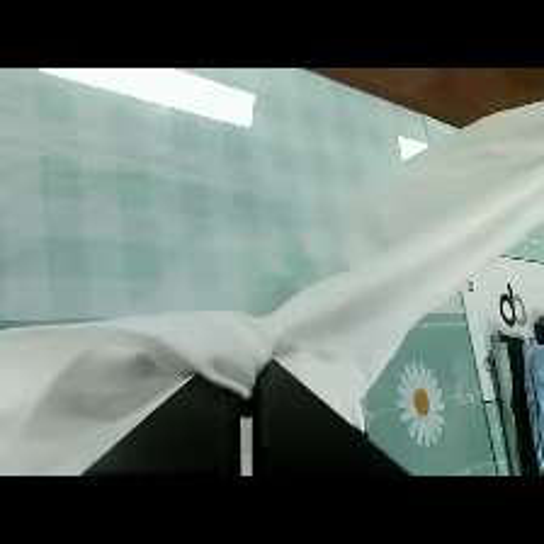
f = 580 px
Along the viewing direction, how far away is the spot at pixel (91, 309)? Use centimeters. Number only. 55
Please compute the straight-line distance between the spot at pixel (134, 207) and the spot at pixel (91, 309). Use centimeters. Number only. 13
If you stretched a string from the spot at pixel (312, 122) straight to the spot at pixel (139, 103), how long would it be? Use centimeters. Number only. 29
